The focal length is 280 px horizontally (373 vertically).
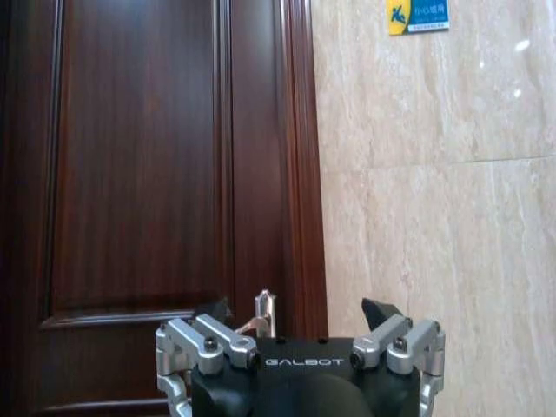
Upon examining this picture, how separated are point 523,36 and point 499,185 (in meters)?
0.225

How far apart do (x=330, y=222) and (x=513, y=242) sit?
1.088 ft

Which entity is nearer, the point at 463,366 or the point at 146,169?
the point at 463,366

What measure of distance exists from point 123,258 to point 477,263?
726 mm

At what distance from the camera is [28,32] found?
0.704 meters

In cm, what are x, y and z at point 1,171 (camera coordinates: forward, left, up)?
(66.6, 66.1, 7.2)

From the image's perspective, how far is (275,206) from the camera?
631 millimetres

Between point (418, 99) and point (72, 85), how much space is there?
78.9cm

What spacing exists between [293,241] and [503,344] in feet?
1.290

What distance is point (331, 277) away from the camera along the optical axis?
518 mm

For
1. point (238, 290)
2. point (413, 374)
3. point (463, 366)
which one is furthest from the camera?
point (238, 290)

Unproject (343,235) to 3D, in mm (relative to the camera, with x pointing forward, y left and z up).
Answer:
(524, -117, -33)

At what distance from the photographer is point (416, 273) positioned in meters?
0.511

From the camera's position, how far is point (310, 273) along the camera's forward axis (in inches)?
19.58

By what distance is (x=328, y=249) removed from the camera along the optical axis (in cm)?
52.3

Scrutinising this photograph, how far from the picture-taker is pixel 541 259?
1.650 feet

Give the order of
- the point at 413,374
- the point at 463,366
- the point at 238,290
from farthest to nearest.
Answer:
the point at 238,290 > the point at 463,366 > the point at 413,374

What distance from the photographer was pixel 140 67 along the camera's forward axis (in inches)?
26.74

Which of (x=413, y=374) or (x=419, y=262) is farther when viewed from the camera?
(x=419, y=262)

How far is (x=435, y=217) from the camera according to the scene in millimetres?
519

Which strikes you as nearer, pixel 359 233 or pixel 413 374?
pixel 413 374

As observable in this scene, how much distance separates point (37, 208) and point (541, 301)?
105.4cm

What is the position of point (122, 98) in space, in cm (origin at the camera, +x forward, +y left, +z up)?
(67.4, 37.9, 20.4)
